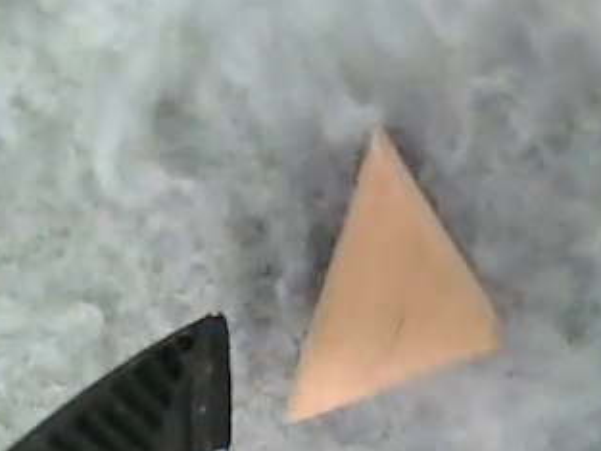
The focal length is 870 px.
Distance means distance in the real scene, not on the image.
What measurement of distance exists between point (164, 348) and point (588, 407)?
0.067 metres

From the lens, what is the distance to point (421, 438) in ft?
0.459

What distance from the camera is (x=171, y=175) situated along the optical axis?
114 millimetres

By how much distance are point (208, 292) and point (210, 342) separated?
1.0cm

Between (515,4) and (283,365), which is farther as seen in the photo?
(283,365)

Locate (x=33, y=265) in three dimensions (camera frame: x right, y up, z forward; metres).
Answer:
(-0.038, -0.006, 0.123)

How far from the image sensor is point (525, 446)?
0.141 metres

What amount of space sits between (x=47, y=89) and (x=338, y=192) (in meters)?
0.040

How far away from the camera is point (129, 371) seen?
109 millimetres

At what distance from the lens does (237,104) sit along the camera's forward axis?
0.109 meters

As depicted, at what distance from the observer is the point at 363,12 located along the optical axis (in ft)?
0.335

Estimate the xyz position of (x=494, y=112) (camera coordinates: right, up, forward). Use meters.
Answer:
(0.024, 0.014, 0.109)

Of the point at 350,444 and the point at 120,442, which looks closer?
the point at 120,442

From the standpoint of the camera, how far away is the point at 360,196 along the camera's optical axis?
0.111 m

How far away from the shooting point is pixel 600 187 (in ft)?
0.377

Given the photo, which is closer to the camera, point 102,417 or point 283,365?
point 102,417
